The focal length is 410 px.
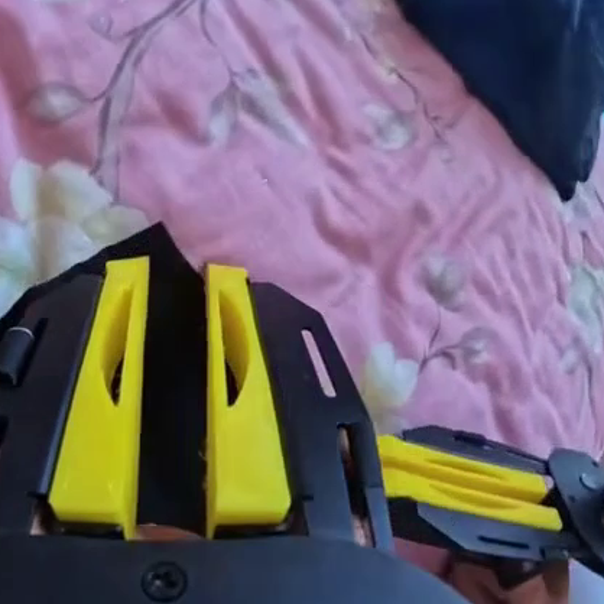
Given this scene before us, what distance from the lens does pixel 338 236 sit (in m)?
0.209

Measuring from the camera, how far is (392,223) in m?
0.228

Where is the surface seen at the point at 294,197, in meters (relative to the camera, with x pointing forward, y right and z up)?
(0.199, -0.003, 0.051)

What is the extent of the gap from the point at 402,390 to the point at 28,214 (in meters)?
0.196

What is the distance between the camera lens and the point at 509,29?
264mm

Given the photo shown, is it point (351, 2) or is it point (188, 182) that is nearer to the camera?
point (188, 182)

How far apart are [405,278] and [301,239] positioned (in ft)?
0.215

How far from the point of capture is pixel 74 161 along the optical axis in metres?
0.146

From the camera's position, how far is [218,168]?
0.179 meters

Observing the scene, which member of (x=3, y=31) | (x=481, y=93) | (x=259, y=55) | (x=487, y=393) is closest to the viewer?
(x=3, y=31)

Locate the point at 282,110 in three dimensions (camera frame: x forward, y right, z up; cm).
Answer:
(20.3, -0.6, 10.1)

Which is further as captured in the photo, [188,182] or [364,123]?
[364,123]

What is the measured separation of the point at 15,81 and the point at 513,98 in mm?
354

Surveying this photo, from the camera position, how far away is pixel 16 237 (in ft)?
0.433

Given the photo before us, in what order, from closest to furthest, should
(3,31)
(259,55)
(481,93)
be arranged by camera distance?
(3,31)
(259,55)
(481,93)

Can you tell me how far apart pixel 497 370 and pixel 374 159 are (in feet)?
0.501

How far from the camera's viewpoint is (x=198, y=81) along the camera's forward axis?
17.7cm

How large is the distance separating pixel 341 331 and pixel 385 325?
27 mm

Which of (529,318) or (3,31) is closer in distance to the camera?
(3,31)

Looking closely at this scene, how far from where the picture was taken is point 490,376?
0.251 metres

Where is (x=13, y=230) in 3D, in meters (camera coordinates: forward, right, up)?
(0.132, -0.113, 0.028)

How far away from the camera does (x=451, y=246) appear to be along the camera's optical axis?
0.248 meters

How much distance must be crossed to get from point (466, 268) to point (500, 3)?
0.696 ft
